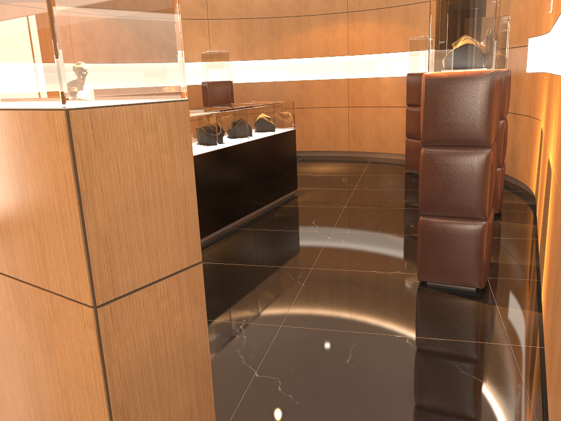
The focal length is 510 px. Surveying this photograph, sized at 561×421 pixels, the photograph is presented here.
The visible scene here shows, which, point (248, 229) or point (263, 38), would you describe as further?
point (263, 38)

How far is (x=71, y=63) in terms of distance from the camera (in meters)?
1.21

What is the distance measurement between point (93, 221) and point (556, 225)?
7.02ft

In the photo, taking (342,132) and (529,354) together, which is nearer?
(529,354)

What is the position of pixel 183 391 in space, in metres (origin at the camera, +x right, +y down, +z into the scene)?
(-0.31, 0.58, 1.65)

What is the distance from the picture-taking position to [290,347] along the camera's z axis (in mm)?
2929

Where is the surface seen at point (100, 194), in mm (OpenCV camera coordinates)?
(-464, -41, 1316)

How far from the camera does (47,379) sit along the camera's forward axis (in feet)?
5.26

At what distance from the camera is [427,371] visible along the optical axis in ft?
8.62

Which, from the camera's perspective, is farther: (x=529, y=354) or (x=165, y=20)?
(x=529, y=354)

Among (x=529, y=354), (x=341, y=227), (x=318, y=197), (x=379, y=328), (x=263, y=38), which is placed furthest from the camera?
(x=263, y=38)

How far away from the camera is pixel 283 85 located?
9.70m

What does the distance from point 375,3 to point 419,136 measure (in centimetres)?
278

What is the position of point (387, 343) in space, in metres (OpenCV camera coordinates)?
(0.61, 0.77, 2.92)

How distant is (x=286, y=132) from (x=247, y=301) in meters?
3.28

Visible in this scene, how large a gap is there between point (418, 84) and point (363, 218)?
2.96 metres

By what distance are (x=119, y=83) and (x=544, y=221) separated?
3117 millimetres

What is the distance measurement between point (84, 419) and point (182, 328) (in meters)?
0.38

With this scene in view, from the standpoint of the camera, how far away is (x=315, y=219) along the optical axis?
5.51 m

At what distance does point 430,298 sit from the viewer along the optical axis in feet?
11.4

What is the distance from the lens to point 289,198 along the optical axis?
257 inches

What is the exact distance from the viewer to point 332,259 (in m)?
4.30

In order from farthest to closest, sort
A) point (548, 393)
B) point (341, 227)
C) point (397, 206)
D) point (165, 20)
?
point (397, 206) → point (341, 227) → point (548, 393) → point (165, 20)
